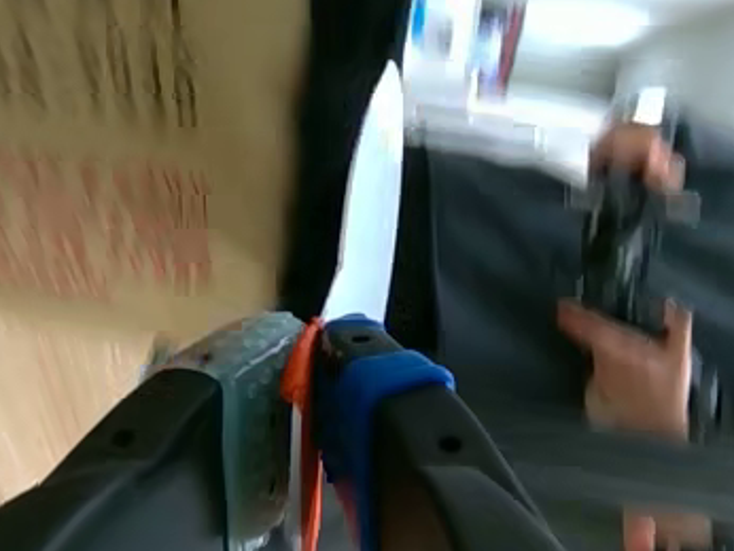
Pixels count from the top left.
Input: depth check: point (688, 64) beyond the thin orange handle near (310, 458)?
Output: yes
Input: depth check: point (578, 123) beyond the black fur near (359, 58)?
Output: yes
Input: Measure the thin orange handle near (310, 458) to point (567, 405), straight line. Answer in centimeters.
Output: 79.0 centimeters
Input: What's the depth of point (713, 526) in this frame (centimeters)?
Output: 79.4 centimeters
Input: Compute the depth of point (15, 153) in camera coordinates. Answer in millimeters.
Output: 149 millimeters
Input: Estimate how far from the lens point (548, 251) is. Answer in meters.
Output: 0.896 meters
